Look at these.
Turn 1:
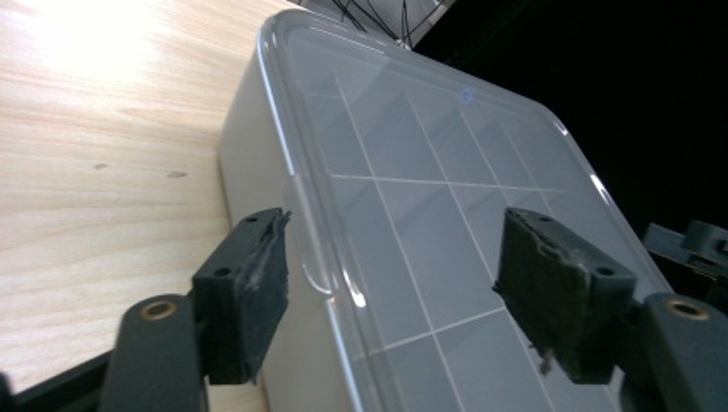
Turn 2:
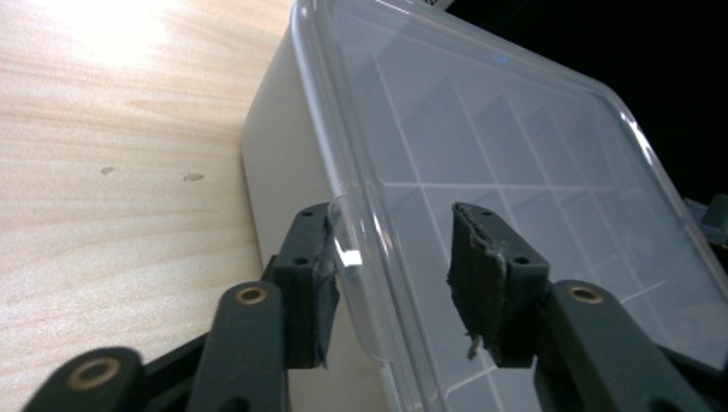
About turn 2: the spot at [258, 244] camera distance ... 171 millimeters.
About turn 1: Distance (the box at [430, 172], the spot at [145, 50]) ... 180 millimeters.
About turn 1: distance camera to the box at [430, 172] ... 224 millimeters.
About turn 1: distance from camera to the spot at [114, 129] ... 181 millimeters.
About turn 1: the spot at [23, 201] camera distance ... 145 millimeters.
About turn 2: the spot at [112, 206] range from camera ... 144 millimeters.
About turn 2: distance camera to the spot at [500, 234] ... 83 millimeters.
